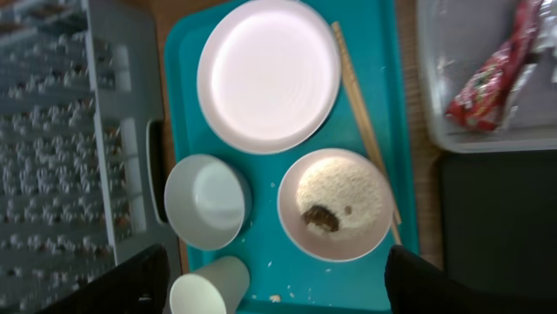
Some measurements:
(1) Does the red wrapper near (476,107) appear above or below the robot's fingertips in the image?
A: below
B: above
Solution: B: above
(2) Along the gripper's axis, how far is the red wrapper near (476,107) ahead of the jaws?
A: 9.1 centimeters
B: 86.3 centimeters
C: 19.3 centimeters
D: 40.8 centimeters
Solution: C: 19.3 centimeters
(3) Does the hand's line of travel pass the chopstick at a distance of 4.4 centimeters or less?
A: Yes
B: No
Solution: B: No
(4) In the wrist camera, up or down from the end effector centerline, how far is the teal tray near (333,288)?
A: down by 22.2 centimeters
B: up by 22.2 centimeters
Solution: A: down by 22.2 centimeters
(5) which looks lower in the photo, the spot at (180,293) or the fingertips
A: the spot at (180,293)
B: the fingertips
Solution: A: the spot at (180,293)
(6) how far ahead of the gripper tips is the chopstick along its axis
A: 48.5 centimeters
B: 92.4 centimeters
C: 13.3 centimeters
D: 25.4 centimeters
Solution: D: 25.4 centimeters
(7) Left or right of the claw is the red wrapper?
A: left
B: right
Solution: B: right
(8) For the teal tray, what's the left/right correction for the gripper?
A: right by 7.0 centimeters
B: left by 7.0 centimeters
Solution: A: right by 7.0 centimeters
